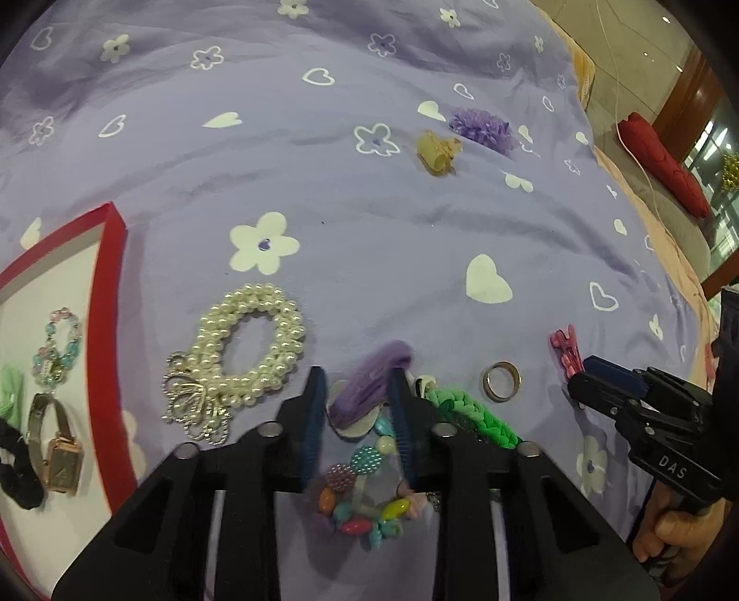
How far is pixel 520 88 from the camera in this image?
1.181 feet

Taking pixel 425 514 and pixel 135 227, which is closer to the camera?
pixel 425 514

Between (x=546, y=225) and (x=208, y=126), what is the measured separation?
321 millimetres

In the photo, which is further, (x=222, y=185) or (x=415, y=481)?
(x=222, y=185)

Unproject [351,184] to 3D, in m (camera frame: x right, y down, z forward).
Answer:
(-0.003, -0.087, 0.194)

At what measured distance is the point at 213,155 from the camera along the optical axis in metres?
0.18

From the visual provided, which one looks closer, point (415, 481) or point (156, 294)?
point (415, 481)

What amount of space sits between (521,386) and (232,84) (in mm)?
383

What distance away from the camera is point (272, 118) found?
213mm

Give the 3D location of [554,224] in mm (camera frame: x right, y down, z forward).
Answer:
(189, -76, 216)

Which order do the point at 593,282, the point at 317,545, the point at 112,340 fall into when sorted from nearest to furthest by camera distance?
the point at 317,545, the point at 112,340, the point at 593,282

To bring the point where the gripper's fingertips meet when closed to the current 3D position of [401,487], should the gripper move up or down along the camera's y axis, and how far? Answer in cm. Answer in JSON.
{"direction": "down", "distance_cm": 5.1}

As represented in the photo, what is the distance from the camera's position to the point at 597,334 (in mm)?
169

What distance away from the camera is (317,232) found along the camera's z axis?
0.17m

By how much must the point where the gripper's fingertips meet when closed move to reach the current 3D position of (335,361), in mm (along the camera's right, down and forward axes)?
(-10, -6, 9)

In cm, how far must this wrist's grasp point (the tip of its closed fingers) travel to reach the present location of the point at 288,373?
3.3

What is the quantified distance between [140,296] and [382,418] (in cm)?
15.6

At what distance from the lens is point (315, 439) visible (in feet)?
0.27

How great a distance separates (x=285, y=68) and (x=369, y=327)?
32.8 cm

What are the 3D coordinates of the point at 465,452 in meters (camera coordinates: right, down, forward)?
(0.030, 0.041, 0.067)

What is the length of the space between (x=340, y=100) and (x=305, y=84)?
0.05 metres

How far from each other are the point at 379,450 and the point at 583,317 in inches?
7.53

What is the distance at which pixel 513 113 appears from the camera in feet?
1.23

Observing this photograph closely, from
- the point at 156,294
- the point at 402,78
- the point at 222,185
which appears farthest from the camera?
the point at 402,78

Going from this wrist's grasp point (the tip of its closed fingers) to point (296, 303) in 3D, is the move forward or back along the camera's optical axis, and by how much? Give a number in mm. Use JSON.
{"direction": "forward", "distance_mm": 19}

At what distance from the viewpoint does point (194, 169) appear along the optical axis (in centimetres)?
17.8

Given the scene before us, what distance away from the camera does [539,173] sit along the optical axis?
0.881ft
